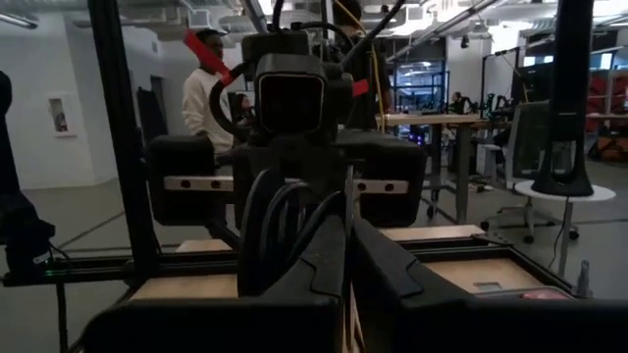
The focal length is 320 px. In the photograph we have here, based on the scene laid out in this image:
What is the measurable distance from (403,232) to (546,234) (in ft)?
7.78

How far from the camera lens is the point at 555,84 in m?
1.42

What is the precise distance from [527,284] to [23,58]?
597.8 centimetres

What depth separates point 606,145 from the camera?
476.2 centimetres

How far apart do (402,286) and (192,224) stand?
0.20m

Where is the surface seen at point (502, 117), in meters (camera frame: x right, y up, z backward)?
(2.033, 0.667, -3.464)

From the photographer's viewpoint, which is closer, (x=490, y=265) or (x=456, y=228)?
(x=490, y=265)

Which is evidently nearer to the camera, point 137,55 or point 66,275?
point 66,275

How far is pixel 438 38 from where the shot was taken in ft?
16.08

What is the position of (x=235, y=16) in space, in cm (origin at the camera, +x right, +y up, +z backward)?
(-121.2, 241.6, -472.1)

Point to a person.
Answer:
[203, 97]

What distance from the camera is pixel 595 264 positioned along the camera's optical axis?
6.723 feet

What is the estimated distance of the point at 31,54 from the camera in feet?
13.98

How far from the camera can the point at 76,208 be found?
3772 millimetres

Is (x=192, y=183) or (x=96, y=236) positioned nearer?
(x=192, y=183)

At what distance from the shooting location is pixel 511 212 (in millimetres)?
2828

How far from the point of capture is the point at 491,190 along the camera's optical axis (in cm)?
366.2

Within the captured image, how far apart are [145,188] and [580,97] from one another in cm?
170.3
